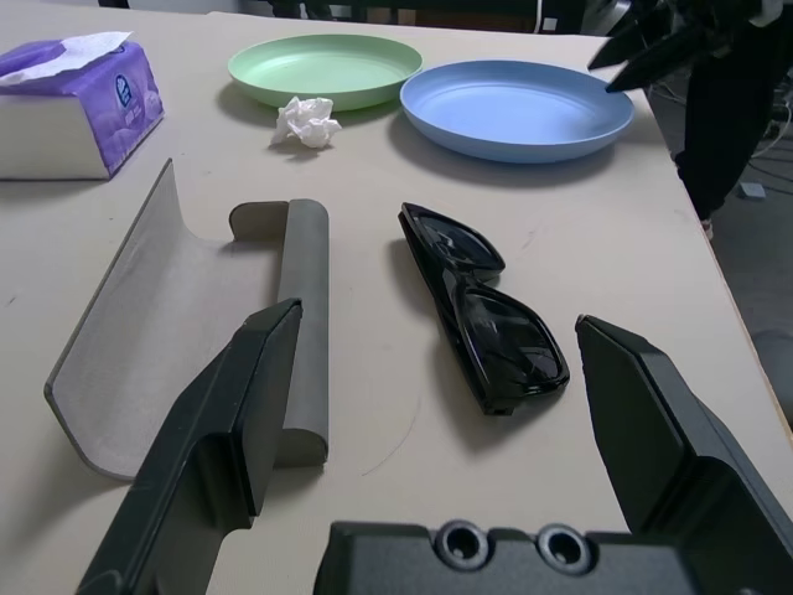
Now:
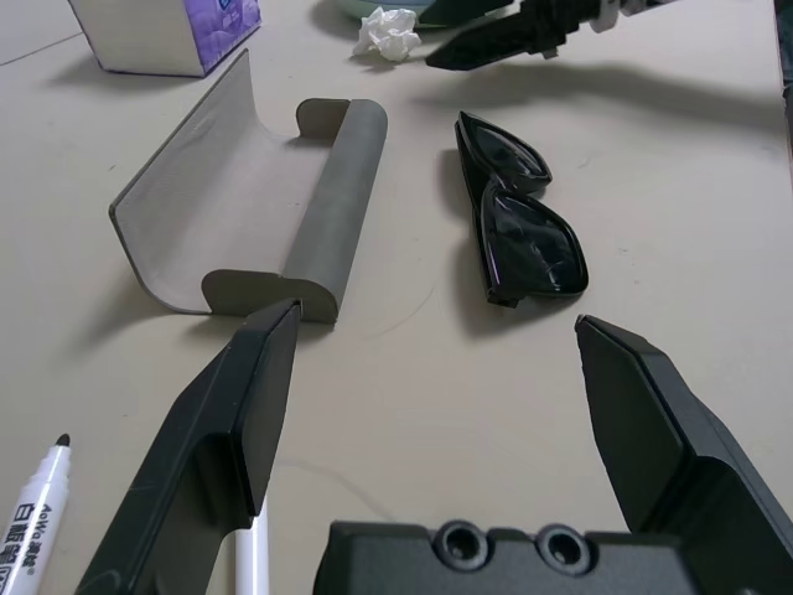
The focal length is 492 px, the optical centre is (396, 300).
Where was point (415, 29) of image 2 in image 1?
[333, 114]
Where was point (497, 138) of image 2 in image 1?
[444, 227]
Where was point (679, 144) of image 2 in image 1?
[605, 214]
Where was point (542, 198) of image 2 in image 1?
[498, 286]
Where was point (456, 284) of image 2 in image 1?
[441, 394]
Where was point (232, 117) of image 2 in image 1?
[162, 234]
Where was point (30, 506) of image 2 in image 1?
out of view
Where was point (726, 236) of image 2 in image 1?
[673, 303]
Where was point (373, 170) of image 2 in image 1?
[326, 275]
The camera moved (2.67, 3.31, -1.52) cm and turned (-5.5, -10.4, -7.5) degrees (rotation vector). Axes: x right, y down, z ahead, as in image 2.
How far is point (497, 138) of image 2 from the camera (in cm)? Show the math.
Same point in image 1: (444, 227)
Lens distortion: small
Without the rotation = (444, 227) rotated by (5.5, 10.4, 7.5) degrees = (551, 188)
Disparity in x = 551 - 497 = 54 px
Pixels from centre = 551 - 396 = 155 px
Depth = (focal length · move right - pixels from centre · move ahead) / disparity = (492 · 2.67 - 155 · (-1.52)) / 54 = (1313.64 - (-235.6)) / 54 = 1549.24 / 54 = 28.7 cm
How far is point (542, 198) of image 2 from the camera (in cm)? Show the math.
Same point in image 1: (498, 286)
Lens distortion: small
Without the rotation = (498, 286) rotated by (5.5, 10.4, 7.5) degrees = (601, 257)
Disparity in x = 601 - 542 = 59 px
Pixels from centre = 601 - 396 = 205 px
Depth = (focal length · move right - pixels from centre · move ahead) / disparity = (492 · 2.67 - 205 · (-1.52)) / 59 = (1313.64 - (-311.6)) / 59 = 1625.24 / 59 = 27.5 cm
